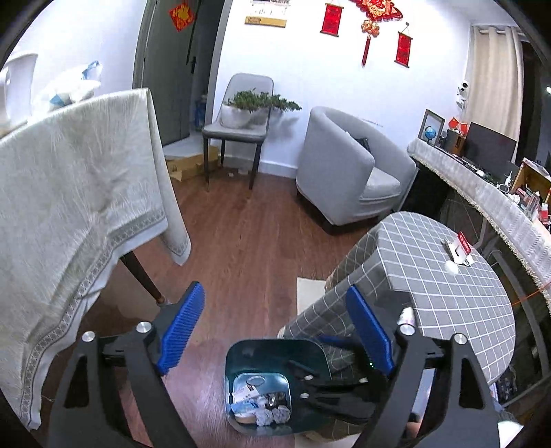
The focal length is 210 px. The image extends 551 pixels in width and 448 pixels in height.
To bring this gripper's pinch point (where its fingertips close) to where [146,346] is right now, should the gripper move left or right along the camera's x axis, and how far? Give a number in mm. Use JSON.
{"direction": "left", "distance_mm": 53}

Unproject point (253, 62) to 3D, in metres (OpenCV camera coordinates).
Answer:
(-0.155, -1.266, 1.257)

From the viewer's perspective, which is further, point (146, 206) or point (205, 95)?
point (205, 95)

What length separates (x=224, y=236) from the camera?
42.70 inches

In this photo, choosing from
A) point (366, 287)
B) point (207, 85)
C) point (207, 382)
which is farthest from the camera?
point (207, 85)

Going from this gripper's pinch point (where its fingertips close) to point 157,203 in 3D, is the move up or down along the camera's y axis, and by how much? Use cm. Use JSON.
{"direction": "up", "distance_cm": 8.3}

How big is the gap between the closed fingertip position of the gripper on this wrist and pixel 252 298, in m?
0.738

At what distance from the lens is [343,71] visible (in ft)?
4.046

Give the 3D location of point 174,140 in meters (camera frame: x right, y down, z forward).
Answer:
(-1.213, -1.069, 2.215)

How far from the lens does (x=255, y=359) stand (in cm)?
50.5

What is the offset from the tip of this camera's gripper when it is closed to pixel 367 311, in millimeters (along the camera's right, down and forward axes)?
(46, 6, -40)

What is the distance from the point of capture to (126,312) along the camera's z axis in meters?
0.626

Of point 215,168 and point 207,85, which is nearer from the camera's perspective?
point 215,168

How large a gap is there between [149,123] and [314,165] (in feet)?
3.406

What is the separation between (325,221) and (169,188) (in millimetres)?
1106

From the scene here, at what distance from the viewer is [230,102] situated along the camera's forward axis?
1.147 meters

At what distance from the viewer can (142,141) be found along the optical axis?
295mm

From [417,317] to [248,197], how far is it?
1308mm

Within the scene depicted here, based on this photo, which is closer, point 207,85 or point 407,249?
point 407,249

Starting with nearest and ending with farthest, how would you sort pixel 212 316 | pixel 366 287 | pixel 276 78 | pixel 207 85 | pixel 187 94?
pixel 366 287 → pixel 212 316 → pixel 276 78 → pixel 187 94 → pixel 207 85

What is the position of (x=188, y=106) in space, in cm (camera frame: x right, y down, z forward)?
(-106.7, -151.1, 217.1)

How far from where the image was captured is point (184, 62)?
171.7 cm

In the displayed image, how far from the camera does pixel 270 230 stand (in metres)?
1.191

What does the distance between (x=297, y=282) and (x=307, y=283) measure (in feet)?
0.142

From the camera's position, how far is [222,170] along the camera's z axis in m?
1.737

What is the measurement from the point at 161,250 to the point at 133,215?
2.222 ft

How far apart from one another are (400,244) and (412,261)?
4.8 cm
